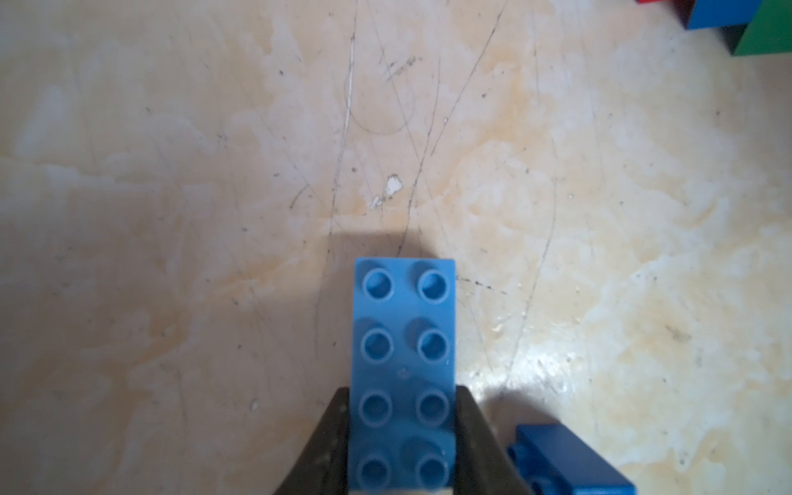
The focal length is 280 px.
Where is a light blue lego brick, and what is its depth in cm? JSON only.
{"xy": [402, 390], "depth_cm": 8.0}
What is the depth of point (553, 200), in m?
0.113
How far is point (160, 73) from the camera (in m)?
0.100
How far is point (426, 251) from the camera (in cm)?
10.7
